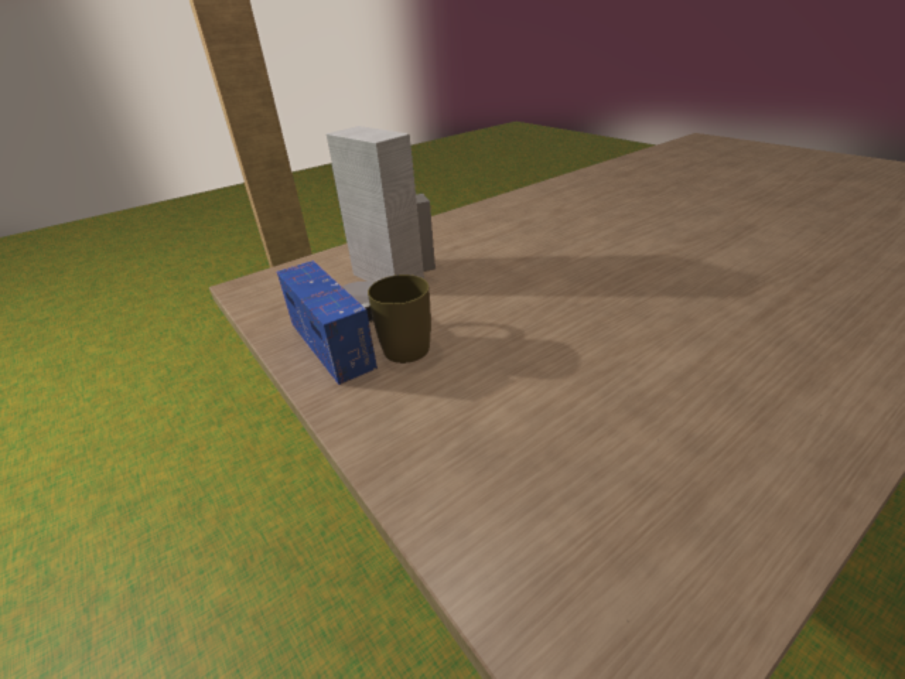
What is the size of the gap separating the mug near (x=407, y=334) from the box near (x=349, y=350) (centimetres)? 1.4 cm
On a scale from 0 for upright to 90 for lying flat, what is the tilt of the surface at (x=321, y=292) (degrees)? 90°
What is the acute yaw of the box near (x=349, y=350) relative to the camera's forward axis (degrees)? 32°
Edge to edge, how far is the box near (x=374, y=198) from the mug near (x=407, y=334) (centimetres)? 8.7 cm
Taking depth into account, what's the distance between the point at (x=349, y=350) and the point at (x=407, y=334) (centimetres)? 7.6 cm
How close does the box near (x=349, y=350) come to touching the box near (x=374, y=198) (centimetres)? 11.1 cm
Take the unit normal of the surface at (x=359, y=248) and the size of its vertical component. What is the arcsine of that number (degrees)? 0°
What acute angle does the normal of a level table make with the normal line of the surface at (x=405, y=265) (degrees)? 90°
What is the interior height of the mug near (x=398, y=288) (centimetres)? 9.6 cm
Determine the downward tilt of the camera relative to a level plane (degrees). 35°
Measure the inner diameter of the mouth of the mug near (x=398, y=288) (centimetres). 7.7 cm
